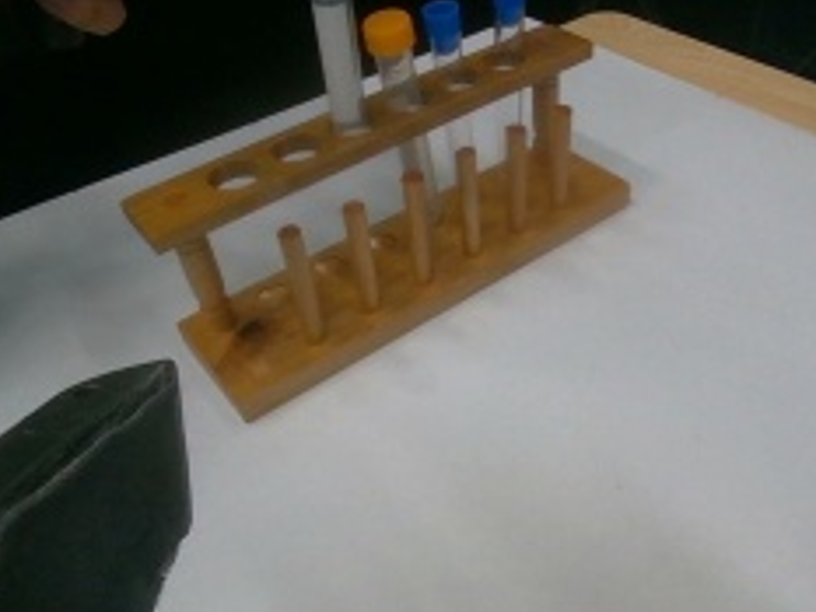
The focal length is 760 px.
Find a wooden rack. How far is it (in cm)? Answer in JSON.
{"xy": [274, 337], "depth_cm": 34.9}
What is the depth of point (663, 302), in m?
0.369
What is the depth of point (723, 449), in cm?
30.5
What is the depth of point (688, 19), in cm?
160.5
